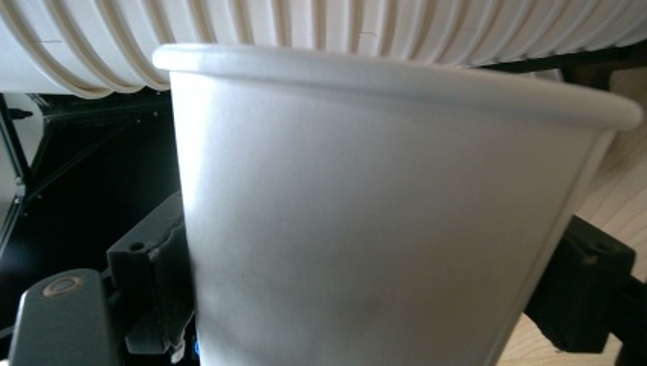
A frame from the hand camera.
If I'm looking through this camera, how far away is the point at (145, 192), in cm?
142.1
what is the distance from camera to the point at (179, 40) minus the distance to the point at (473, 342)
I need it in cm.
5.8
What's the camera's distance to the point at (156, 273), in cm?
6.4
Which is closest to the camera between the point at (496, 263) and the point at (479, 44)?
point at (496, 263)
What distance is the point at (234, 34) from the camera at, in cm?
12.4
Estimate, in the real 3D scene, the distance from the point at (473, 342) to the point at (479, 44). I need it in cm.
12.8
Using depth, how far is the point at (496, 263) from the point at (179, 40), in cm?
12.8
